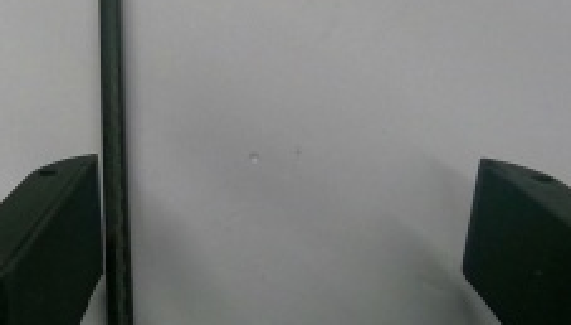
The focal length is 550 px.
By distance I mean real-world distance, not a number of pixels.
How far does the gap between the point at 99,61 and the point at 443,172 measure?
8.5 cm

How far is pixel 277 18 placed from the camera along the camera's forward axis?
138mm

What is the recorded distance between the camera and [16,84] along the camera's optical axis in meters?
0.12

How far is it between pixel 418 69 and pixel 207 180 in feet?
0.19

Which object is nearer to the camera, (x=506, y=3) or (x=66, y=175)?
(x=66, y=175)

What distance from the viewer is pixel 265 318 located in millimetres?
110

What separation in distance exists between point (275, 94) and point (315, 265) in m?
0.04

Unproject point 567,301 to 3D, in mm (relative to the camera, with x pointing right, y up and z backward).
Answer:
(36, -18, -75)

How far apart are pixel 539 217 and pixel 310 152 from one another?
0.06 meters

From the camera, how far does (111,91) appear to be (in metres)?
0.12

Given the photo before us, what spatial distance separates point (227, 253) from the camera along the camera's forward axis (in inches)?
4.51

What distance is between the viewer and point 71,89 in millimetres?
125

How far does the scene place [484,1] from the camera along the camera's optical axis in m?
0.15

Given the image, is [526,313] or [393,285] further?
[393,285]

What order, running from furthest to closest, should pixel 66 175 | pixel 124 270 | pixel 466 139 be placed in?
pixel 466 139 → pixel 124 270 → pixel 66 175

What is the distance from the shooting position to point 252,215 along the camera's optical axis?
0.387 feet

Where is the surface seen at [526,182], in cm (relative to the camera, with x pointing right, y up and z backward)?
(3.5, -0.3, -8.5)

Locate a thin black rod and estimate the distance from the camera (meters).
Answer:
(111, 99), 0.124 meters
